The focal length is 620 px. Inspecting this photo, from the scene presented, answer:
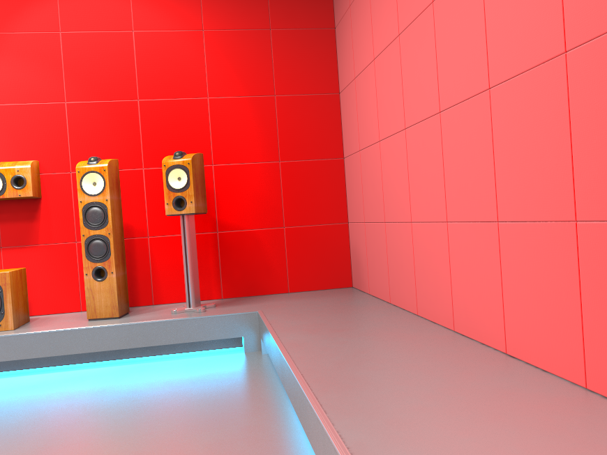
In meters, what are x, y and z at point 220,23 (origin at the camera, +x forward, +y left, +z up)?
(4.61, 0.61, 1.52)

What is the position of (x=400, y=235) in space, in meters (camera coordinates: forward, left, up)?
(3.50, -0.55, -0.04)

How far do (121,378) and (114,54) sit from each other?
93.1 inches

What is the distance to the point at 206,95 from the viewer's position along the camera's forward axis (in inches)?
181

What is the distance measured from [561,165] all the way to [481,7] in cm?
79

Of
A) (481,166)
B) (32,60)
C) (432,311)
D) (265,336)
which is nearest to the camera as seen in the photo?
(481,166)

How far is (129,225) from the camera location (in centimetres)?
452

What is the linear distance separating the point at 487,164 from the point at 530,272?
0.48 metres

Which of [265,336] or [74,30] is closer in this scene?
[265,336]

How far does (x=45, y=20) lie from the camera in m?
4.42

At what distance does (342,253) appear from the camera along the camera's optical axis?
15.6ft

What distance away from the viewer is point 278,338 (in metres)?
2.92

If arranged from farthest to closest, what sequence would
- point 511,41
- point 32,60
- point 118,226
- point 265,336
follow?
1. point 32,60
2. point 118,226
3. point 265,336
4. point 511,41

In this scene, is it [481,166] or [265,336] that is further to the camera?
[265,336]

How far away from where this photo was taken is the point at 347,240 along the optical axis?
4768 mm

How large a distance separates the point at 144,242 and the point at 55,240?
0.61 m

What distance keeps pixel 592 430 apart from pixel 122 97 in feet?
12.8

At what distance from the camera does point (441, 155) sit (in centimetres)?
280

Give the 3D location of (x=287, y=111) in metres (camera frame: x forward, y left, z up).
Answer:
(4.69, 0.12, 0.88)

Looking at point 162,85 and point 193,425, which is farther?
point 162,85

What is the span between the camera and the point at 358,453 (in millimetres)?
1465

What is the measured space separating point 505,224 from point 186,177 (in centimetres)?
234

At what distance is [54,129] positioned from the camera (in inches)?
175
